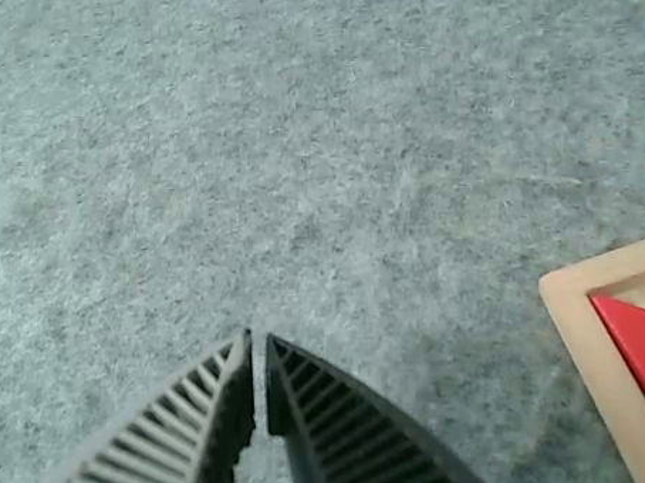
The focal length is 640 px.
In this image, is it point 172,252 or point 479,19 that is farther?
point 479,19

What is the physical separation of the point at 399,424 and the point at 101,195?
8.51 inches

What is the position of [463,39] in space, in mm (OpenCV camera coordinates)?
(58, -84, 266)

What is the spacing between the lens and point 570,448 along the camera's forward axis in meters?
0.169

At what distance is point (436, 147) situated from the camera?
238 mm

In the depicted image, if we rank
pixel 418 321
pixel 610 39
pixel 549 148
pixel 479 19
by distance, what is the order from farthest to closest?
pixel 479 19 > pixel 610 39 > pixel 549 148 > pixel 418 321

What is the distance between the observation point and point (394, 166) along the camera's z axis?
0.783 ft

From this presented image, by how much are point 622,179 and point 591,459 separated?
9.2 cm

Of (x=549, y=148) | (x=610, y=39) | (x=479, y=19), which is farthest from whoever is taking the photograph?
(x=479, y=19)

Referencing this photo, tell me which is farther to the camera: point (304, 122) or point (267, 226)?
point (304, 122)

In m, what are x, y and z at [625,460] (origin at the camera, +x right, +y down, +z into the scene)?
(0.074, 0.053, 0.157)

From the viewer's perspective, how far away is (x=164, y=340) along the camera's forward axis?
22.7 cm

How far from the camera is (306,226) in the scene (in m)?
0.235

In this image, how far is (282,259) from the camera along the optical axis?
0.230 meters

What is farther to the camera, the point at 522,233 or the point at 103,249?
the point at 103,249

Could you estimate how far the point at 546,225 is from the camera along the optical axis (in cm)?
20.7

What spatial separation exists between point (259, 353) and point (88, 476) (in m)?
0.125

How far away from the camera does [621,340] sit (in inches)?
6.72

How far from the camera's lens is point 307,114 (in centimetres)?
26.8

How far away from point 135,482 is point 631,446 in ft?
0.410

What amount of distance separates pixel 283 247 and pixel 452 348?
0.073 metres

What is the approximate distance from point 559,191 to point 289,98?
121mm

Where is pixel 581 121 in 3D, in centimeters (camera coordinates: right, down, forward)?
(9.1, -4.2, 22.6)
